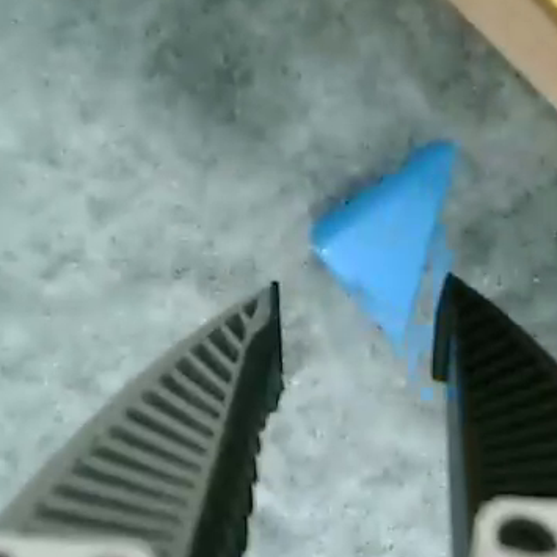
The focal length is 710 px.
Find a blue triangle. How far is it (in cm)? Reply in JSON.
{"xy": [374, 240], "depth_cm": 14.8}
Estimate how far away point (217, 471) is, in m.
0.09
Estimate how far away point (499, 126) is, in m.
0.14
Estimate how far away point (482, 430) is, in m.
0.09
